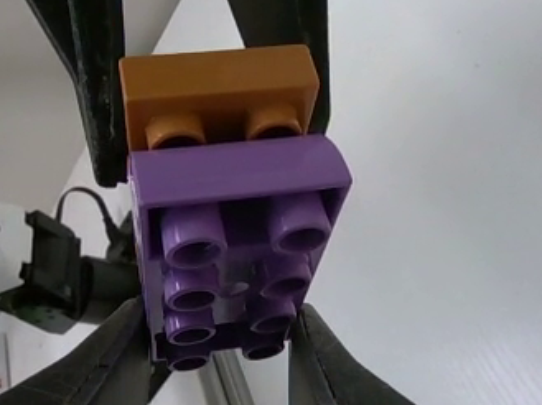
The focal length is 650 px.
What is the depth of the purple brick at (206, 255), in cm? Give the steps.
Physical span: about 3.2 cm
Endpoints: (138, 263), (326, 243)
Span in pixels = sqrt((326 - 138)^2 + (263 - 243)^2) = 189 px
Distance = focal length * physical span / span in pixels = 650 * 3.2 / 189 = 11.0 cm
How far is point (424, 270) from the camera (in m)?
0.360
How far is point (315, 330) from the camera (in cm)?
12.1
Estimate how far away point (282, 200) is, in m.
0.100
